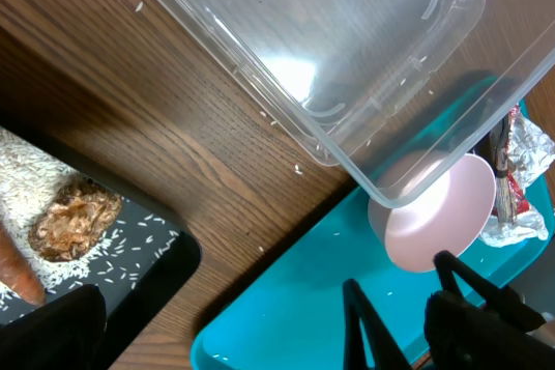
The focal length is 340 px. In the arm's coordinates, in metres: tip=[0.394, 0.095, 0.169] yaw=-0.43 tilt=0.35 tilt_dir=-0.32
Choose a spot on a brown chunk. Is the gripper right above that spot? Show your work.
Brown chunk: pixel (80, 216)
Where the gripper would land: (184, 138)
Error right in the image ≈ -0.073 m
Error up in the image ≈ -0.039 m
Image right, in the arm's axes = (cos(yaw), sin(yaw)) = (cos(-0.43), sin(-0.43)) = (0.909, -0.417)
Image up, in the arm's axes = (-sin(yaw), cos(yaw)) = (0.417, 0.909)
Move = error right * image right + error up * image up = -0.073 * (0.909, -0.417) + (-0.039) * (0.417, 0.909) = (-0.083, -0.005) m
Target = tip + move = (0.394, 0.095) + (-0.083, -0.005) = (0.311, 0.090) m
Length of the move = sqrt((-0.083)^2 + (-0.005)^2) = 0.083 m
Lined up (within 0.02 m)? 0.083 >= 0.02, so no
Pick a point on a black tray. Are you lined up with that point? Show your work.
Black tray: pixel (135, 306)
Where the gripper would land: (184, 138)
Error right in the image ≈ -0.053 m
Error up in the image ≈ -0.134 m
Image right, in the arm's axes = (cos(yaw), sin(yaw)) = (cos(-0.43), sin(-0.43)) = (0.909, -0.417)
Image up, in the arm's axes = (-sin(yaw), cos(yaw)) = (0.417, 0.909)
Move = error right * image right + error up * image up = -0.053 * (0.909, -0.417) + (-0.134) * (0.417, 0.909) = (-0.104, -0.100) m
Target = tip + move = (0.394, 0.095) + (-0.104, -0.100) = (0.290, -0.005) m
Length of the move = sqrt((-0.104)^2 + (-0.100)^2) = 0.144 m
Lined up (within 0.02 m)? 0.144 >= 0.02, so no
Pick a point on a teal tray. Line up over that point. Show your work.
Teal tray: pixel (278, 330)
Where the gripper would land: (184, 138)
Error right in the image ≈ 0.080 m
Error up in the image ≈ -0.220 m
Image right, in the arm's axes = (cos(yaw), sin(yaw)) = (cos(-0.43), sin(-0.43)) = (0.909, -0.417)
Image up, in the arm's axes = (-sin(yaw), cos(yaw)) = (0.417, 0.909)
Move = error right * image right + error up * image up = 0.080 * (0.909, -0.417) + (-0.220) * (0.417, 0.909) = (-0.019, -0.233) m
Target = tip + move = (0.394, 0.095) + (-0.019, -0.233) = (0.375, -0.138) m
Length of the move = sqrt((-0.019)^2 + (-0.233)^2) = 0.234 m
Lined up before the move (within 0.02 m)? 0.234 >= 0.02, so no
